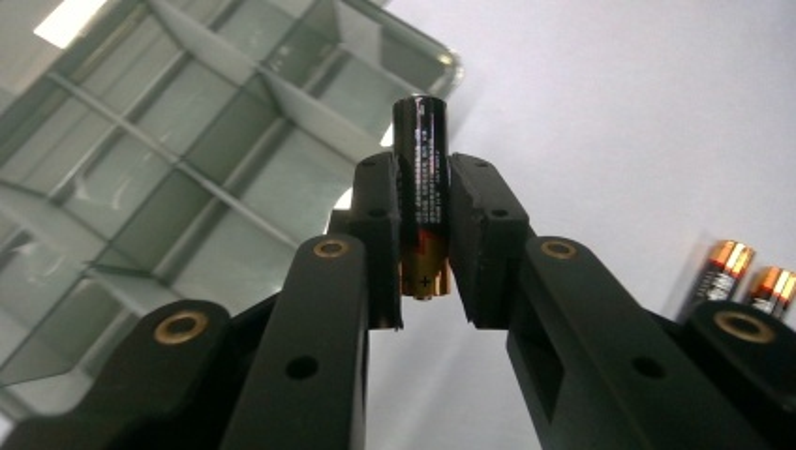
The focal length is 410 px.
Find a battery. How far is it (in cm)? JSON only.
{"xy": [419, 111], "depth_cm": 10.6}
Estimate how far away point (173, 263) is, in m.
0.180
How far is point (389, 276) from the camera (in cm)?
8.7
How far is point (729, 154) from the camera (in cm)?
19.8
